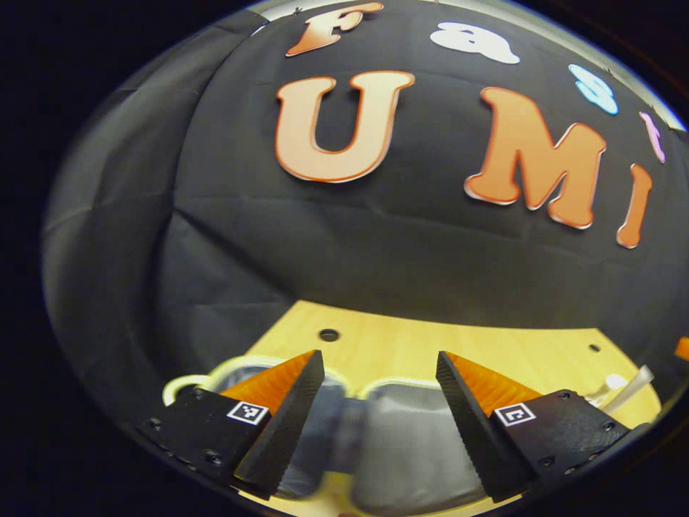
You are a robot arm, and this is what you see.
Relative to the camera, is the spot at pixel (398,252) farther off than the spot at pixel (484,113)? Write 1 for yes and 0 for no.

1

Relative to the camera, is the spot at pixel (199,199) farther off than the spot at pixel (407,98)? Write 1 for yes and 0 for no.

1

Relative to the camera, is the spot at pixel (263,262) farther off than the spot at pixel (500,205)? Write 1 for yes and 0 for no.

1

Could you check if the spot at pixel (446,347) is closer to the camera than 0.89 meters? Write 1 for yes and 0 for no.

1

